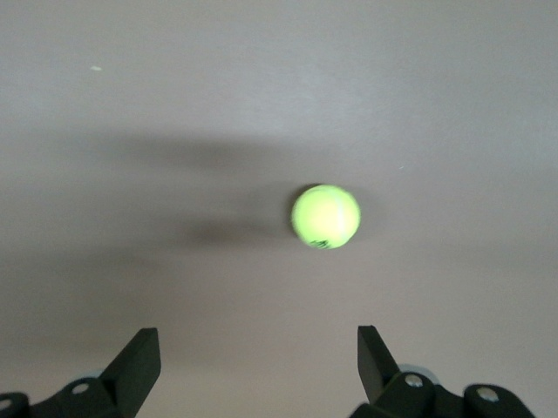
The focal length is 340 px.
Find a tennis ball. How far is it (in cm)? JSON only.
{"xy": [326, 211], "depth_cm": 33.3}
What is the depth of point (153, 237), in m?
0.380
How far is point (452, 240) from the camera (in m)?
0.403
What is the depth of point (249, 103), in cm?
35.3
